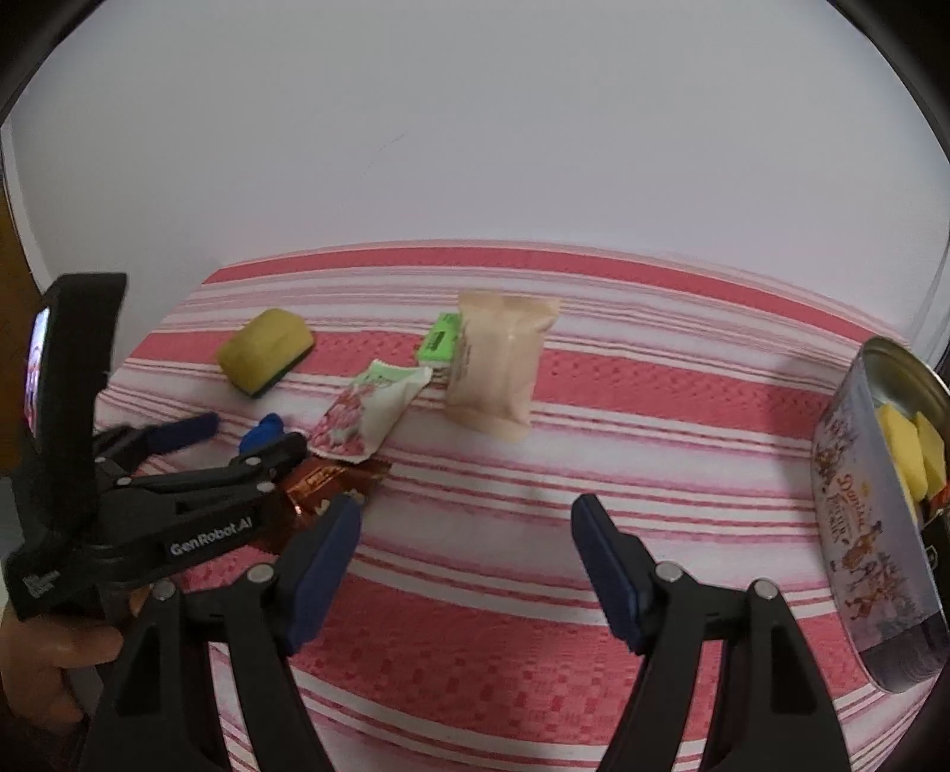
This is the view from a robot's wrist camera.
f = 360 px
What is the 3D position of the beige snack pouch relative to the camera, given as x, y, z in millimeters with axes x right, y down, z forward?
(15, -26, 163)
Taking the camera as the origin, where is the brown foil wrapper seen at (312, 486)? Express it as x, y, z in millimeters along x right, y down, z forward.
(-69, 38, 148)
